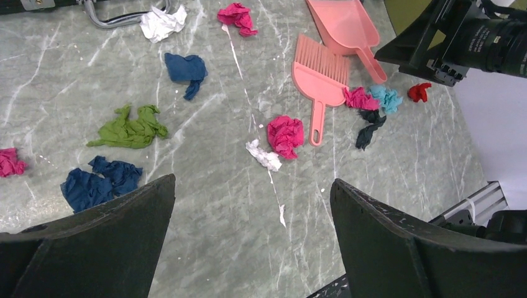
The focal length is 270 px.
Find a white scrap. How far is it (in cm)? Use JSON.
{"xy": [268, 158], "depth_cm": 38.3}
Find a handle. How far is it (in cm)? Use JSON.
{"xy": [319, 105], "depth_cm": 46.0}
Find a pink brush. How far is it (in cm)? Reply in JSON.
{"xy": [320, 67], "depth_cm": 47.5}
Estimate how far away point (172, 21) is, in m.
0.348
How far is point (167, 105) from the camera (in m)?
0.345
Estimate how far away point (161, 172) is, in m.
0.325
